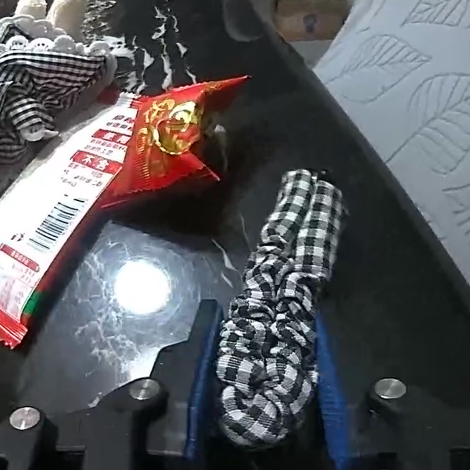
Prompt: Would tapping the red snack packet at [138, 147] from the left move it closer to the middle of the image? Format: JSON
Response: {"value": "yes"}

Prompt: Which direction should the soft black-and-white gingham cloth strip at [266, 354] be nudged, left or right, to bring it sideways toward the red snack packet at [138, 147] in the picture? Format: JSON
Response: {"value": "left"}

